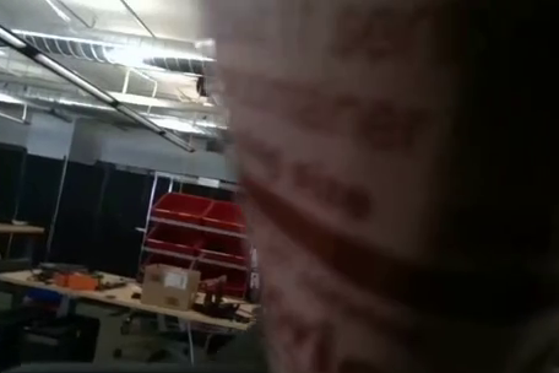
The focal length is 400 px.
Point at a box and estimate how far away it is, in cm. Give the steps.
Pixel: (171, 281)
Opposite edges: (143, 282), (197, 290)
Apparent size = √((197 - 143)² + (290 - 282)²) = 55 px
Actual size ≈ 36.3 cm
Distance = focal length · actual size / apparent size = 400 · 36.3 / 55 = 264.0 cm
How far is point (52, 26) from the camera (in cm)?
375.1
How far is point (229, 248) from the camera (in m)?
4.412
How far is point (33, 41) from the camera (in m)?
3.820
